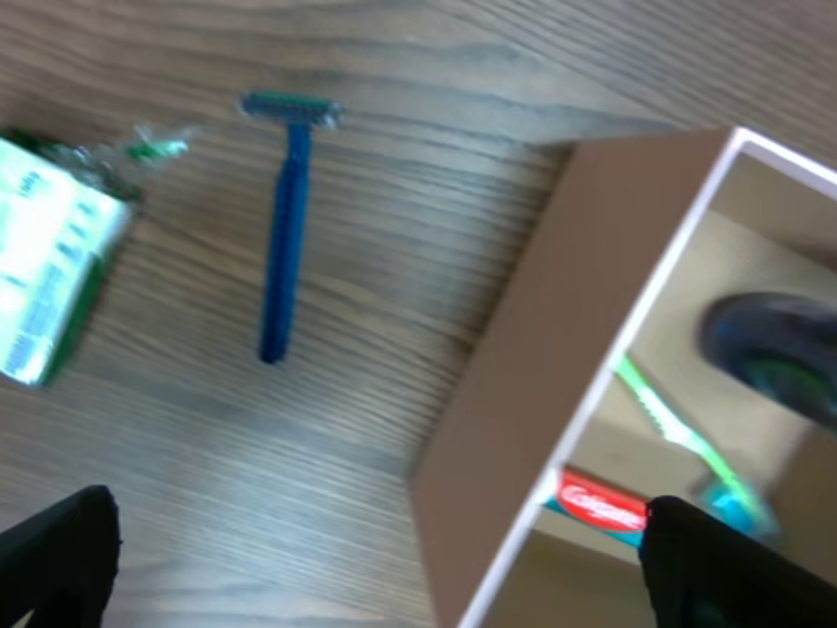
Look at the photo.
- Given the gripper's current pointing direction, how far ahead of the fingertips is the green-white packet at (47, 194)?
- around 136 mm
- Give the lateral move that would center the gripper on the box at (694, 217).
- right by 85 mm
- From the wrist cam's point of view, where is the green-white packet relative to the gripper's aim, horizontally and vertically?
- left by 124 mm; up by 21 mm
